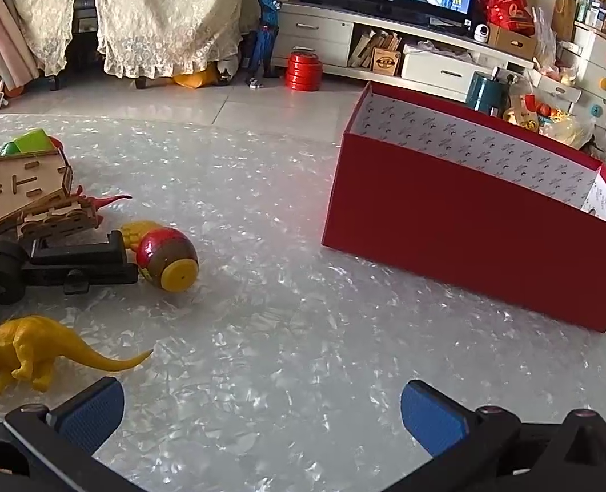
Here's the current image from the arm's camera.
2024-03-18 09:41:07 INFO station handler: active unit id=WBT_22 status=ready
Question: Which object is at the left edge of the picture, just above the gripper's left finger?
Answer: A yellow toy dinosaur

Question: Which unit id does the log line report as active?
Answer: WBT_22

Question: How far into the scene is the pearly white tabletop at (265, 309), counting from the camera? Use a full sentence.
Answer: The estimated depth of the pearly white tabletop at (265, 309) from the camera is 0.308m.

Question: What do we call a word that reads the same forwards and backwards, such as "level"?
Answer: A word like that is called a palindrome.

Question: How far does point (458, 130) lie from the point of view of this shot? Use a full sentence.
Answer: The z-distance from the camera to point (458, 130) is 0.445m.

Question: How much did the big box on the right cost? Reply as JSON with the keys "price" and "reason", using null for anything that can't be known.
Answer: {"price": null, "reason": "The photo doesn't show what the box cost."}

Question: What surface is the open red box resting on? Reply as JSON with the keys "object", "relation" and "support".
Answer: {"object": "open red box", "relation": "on", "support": "pearly white tabletop"}

